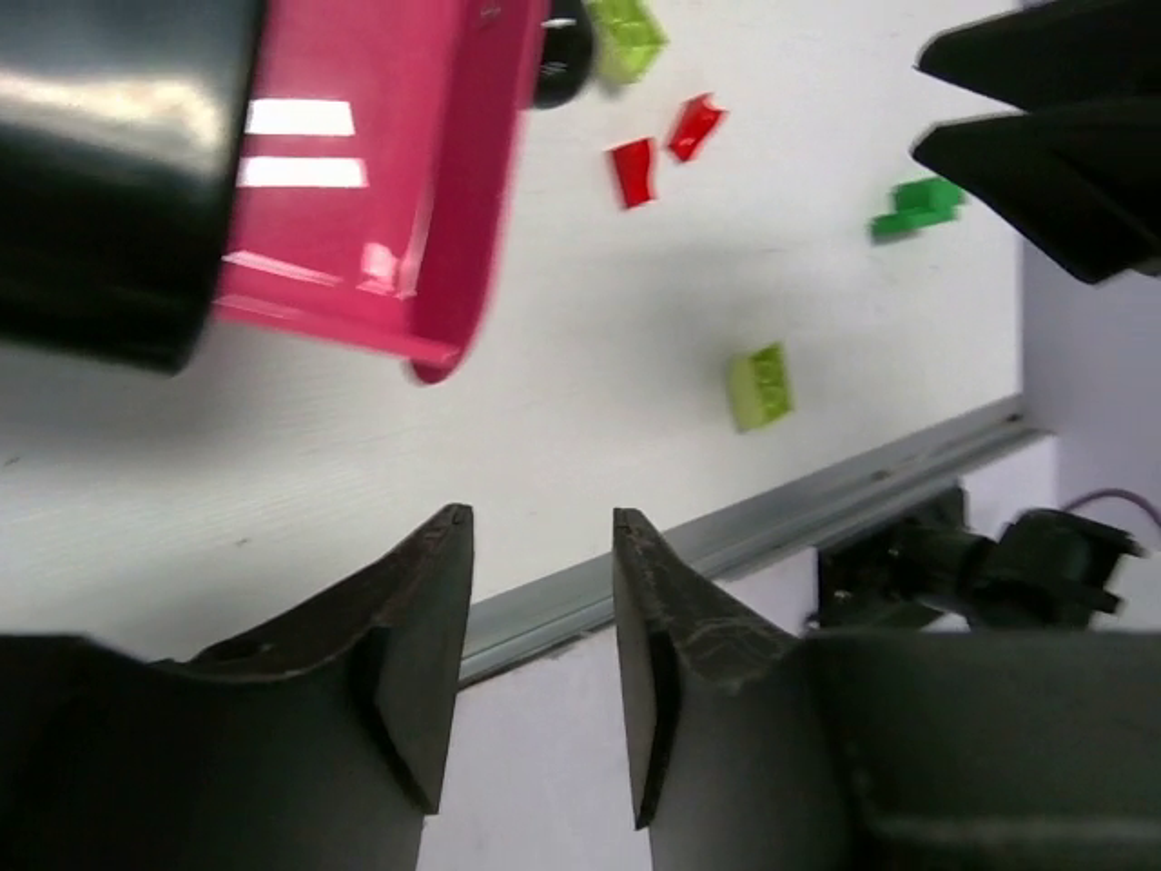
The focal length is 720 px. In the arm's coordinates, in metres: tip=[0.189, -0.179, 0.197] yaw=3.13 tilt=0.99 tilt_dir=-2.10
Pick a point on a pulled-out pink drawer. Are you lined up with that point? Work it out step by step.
Pulled-out pink drawer: pixel (389, 104)
Where the gripper would land if lowered vertically: (288, 457)
Offset right in the image ≈ -0.012 m (measured parallel to the ground, though from here the point appears right of the landing spot)
Offset up in the image ≈ 0.098 m
Image right, in the arm's axes = (cos(yaw), sin(yaw)) = (cos(3.13), sin(3.13)) = (-1.000, 0.012)
Image up, in the arm's axes = (-sin(yaw), cos(yaw)) = (-0.012, -1.000)
Move = offset right · image right + offset up · image up = -0.012 · (-1.000, 0.012) + 0.098 · (-0.012, -1.000) = (0.011, -0.098) m
Goal = tip + move = (0.189, -0.179) + (0.011, -0.098) = (0.200, -0.277) m
Length of the move = √(0.011² + (-0.098)²) = 0.099 m
Lined up (within 0.02 m)? 0.099 ≥ 0.02, so no
